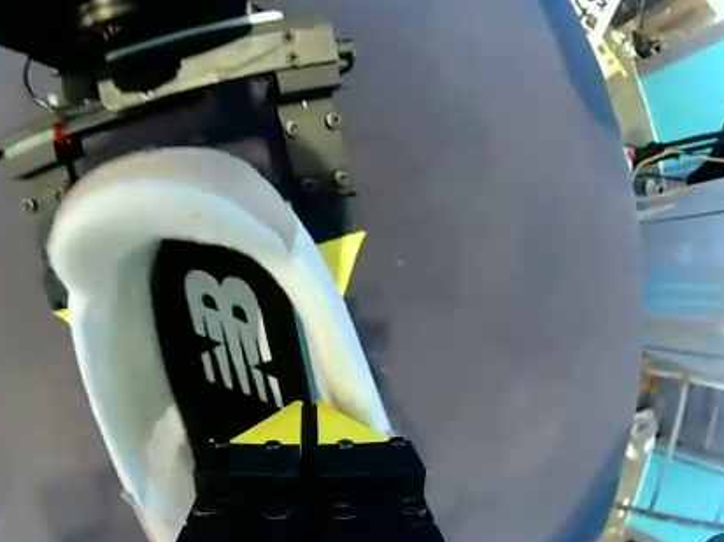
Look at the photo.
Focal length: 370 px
Of the insole at (228,332) and the surface at (221,116), the more distant from the viewpoint is the surface at (221,116).
Of the surface at (85,272) and the surface at (481,2), the more distant from the viewpoint is the surface at (481,2).
Of the surface at (151,142) and the surface at (547,474), the more distant from the viewpoint is the surface at (547,474).
Of the surface at (65,507) and the surface at (623,185), the more distant from the viewpoint is the surface at (623,185).
The insole at (228,332) and the surface at (221,116) sit about 0.112 m from each other.
